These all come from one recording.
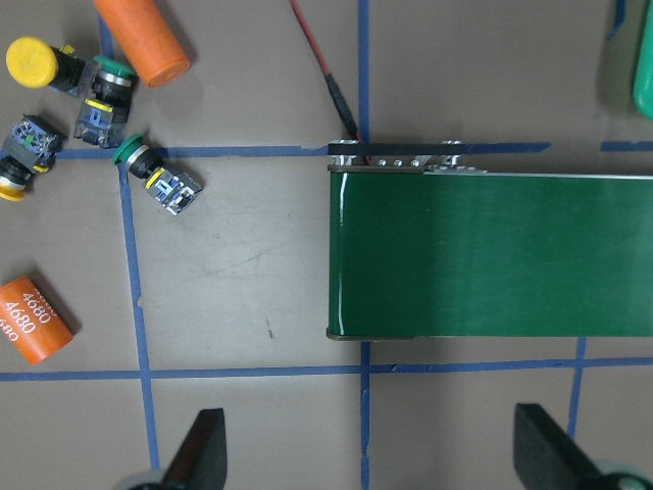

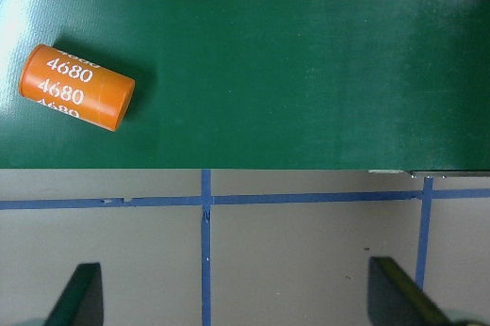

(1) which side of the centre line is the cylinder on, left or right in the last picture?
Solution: Left
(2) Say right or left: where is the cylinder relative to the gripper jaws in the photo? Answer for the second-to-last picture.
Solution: Left
